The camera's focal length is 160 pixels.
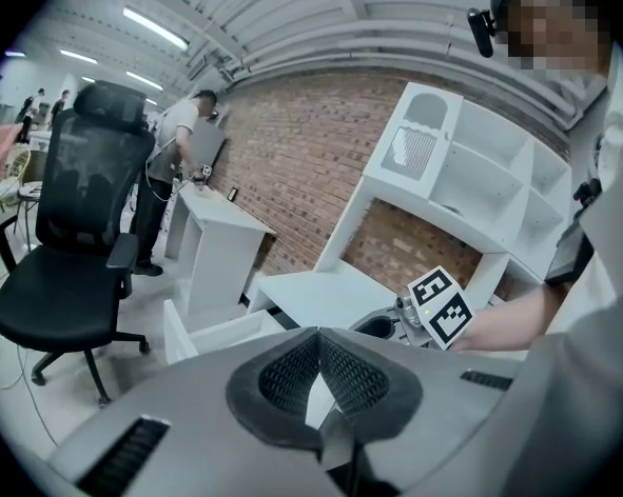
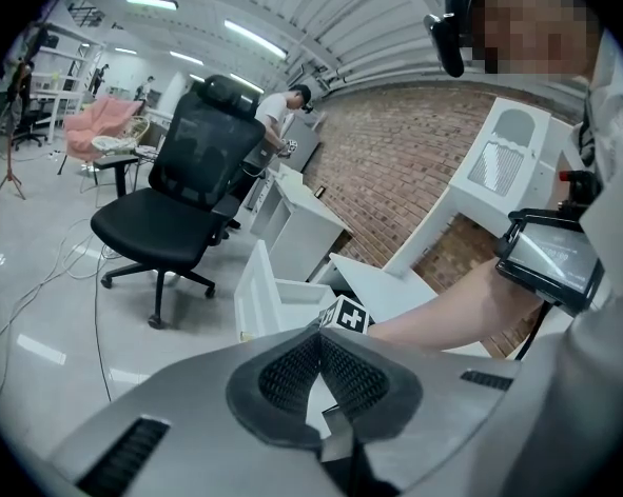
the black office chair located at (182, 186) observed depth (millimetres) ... 697
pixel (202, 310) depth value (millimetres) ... 824
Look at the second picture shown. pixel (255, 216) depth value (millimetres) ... 1809
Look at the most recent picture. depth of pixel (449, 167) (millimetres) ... 784
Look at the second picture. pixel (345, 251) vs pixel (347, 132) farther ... pixel (347, 132)
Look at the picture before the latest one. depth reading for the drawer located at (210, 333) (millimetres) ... 340
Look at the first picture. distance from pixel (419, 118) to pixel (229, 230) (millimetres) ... 1181
